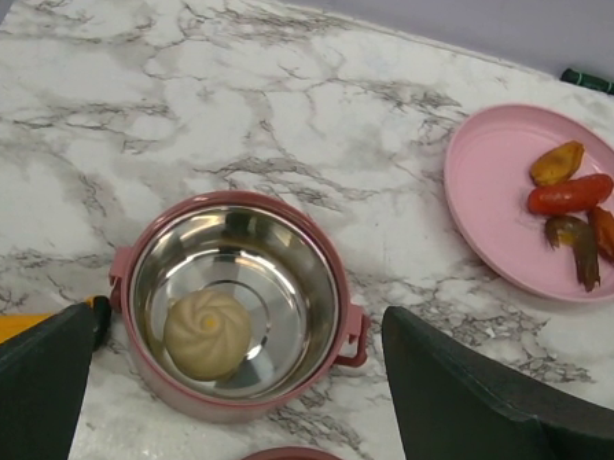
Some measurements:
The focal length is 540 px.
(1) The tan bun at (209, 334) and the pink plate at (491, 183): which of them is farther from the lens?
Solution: the pink plate
